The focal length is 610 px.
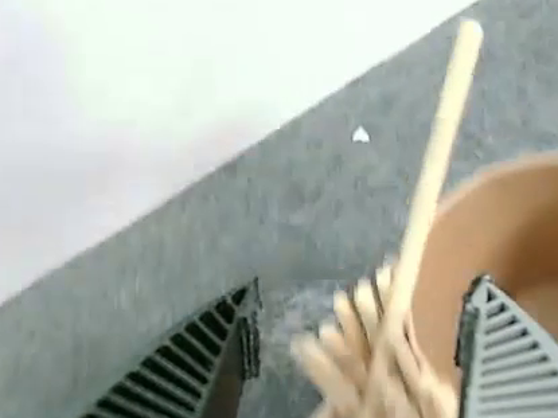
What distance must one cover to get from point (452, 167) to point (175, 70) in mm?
180

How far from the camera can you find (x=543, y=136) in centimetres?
34.9

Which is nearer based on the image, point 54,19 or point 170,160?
point 54,19

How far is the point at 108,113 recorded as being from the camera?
14.96 inches

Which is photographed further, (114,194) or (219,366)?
(114,194)

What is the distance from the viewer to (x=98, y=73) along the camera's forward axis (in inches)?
13.95

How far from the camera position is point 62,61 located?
33.8cm

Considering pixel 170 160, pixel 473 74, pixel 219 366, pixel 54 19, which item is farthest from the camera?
pixel 170 160

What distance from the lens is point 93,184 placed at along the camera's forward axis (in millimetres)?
422

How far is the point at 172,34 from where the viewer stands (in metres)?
0.357

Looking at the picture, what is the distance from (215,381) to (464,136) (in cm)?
30.3

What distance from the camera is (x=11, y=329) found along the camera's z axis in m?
0.458

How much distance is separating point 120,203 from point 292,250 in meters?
0.141

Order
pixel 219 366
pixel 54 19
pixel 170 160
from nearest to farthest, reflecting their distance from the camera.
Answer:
pixel 219 366, pixel 54 19, pixel 170 160

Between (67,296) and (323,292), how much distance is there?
0.656 ft

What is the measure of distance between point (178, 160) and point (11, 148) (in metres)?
0.113

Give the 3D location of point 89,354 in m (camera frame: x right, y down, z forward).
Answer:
(-0.131, 0.100, 0.420)

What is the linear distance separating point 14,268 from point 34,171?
3.82 inches

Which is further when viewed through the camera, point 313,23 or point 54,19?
point 313,23

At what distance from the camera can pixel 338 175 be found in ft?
1.305

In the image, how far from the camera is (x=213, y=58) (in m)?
0.384

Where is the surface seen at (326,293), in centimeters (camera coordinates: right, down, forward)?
(2.8, 5.1, 36.7)

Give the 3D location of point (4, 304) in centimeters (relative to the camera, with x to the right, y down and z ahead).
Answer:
(-21.1, 7.3, 47.0)
